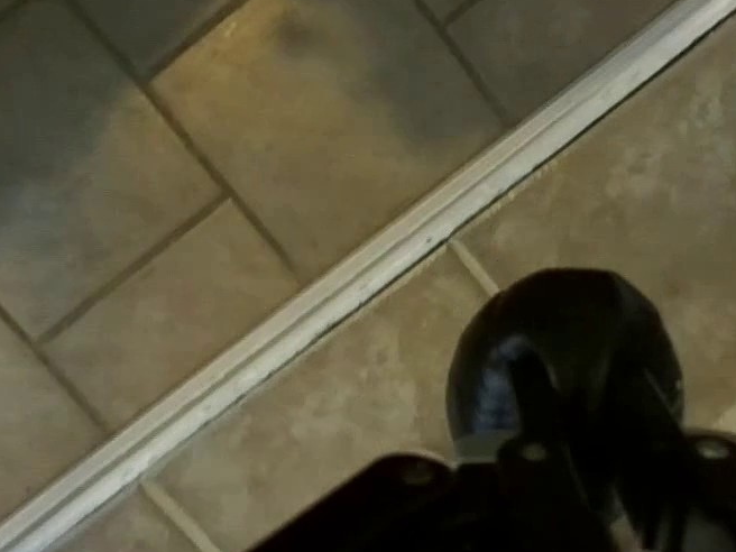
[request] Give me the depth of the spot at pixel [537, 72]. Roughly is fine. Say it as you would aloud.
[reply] ninety-four centimetres
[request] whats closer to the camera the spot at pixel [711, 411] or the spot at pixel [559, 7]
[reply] the spot at pixel [711, 411]
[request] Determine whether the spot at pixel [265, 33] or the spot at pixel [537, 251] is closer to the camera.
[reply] the spot at pixel [537, 251]
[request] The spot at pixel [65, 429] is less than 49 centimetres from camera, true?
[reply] nope
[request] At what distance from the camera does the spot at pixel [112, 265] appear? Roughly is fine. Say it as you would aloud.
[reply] one hundred centimetres
